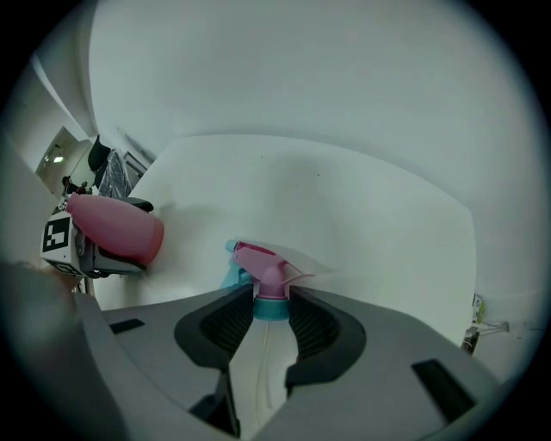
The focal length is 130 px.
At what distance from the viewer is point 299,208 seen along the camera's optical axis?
0.527 feet

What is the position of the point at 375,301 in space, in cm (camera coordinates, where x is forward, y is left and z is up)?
(10.5, -11.0, -8.5)

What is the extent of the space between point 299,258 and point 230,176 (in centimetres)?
16.5

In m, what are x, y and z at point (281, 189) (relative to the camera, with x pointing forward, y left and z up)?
(0.176, -0.012, 0.045)

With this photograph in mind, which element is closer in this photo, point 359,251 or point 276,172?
point 359,251

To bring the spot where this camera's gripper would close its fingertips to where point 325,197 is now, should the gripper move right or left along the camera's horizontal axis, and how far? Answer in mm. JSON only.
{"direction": "right", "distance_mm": 76}

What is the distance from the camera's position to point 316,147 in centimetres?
20.1

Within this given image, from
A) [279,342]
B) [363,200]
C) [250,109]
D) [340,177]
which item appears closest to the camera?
[279,342]

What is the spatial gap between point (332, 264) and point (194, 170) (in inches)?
11.47

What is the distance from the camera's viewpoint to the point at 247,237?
156 mm

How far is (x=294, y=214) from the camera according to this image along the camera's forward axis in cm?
15.9

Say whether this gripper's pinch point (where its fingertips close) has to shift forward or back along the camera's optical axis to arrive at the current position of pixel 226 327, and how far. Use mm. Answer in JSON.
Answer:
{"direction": "back", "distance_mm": 40}

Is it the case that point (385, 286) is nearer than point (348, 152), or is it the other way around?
point (385, 286)

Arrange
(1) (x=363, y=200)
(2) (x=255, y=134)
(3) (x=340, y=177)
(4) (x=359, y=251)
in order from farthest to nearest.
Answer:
(2) (x=255, y=134) → (3) (x=340, y=177) → (1) (x=363, y=200) → (4) (x=359, y=251)

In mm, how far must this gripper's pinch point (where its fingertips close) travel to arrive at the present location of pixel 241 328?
41

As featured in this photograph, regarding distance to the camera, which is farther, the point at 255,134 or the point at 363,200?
the point at 255,134

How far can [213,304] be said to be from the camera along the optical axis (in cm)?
6.6

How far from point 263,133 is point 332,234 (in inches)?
9.42

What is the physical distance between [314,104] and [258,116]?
0.358ft

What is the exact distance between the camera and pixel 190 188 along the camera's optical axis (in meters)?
0.212

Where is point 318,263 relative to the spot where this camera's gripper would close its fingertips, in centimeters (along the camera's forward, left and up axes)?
(2.6, -5.7, 0.7)

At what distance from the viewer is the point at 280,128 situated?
0.214 meters

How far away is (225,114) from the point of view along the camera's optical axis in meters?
0.225

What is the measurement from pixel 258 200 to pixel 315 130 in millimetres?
154

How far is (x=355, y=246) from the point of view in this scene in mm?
132

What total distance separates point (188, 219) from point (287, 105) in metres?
0.239

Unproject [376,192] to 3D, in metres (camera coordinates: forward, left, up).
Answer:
(0.152, -0.146, 0.041)
